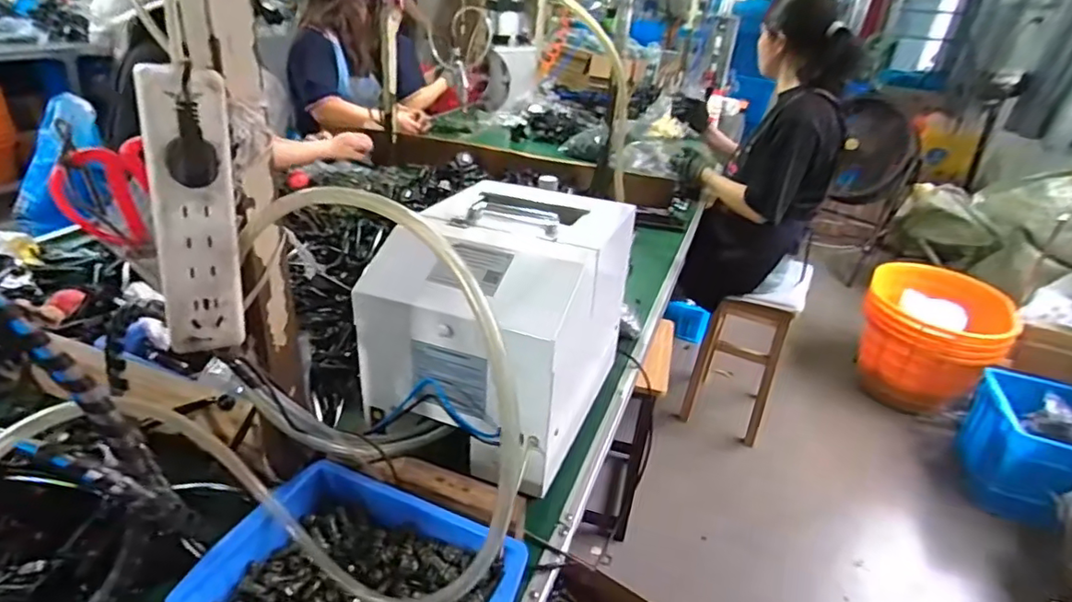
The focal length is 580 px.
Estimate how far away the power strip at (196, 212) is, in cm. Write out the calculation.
Endpoints: (177, 64), (213, 349)
True size ≈ 19.5 cm
Size in the image = √((213 − 177)² + (349 − 64)²) = 287 px
Depth = focal length × true size ÷ size in the image = 580 × 19.5 ÷ 287 = 39.4 cm
